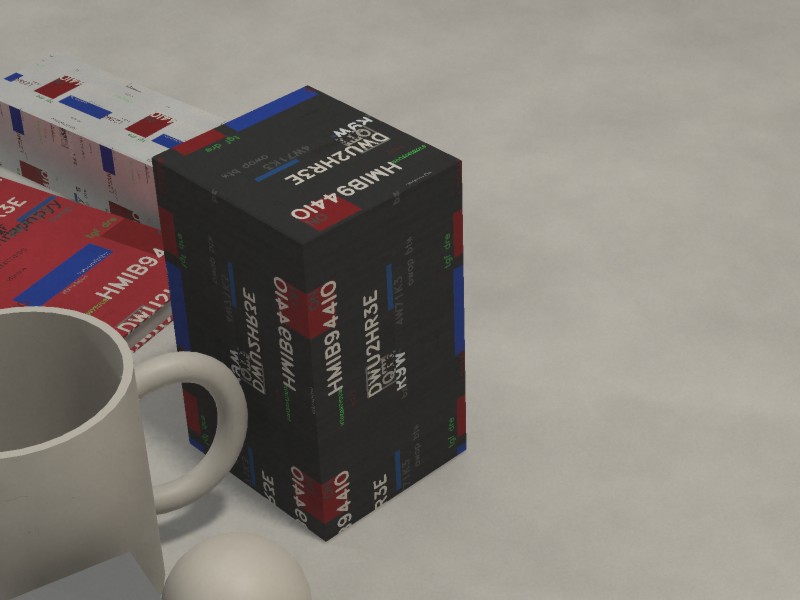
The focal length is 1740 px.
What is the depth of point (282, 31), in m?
0.915
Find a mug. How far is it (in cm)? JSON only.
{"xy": [100, 462], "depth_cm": 51.8}
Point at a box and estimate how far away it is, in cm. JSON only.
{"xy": [321, 300], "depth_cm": 53.9}
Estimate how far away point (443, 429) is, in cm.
61.4
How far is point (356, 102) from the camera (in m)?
0.848
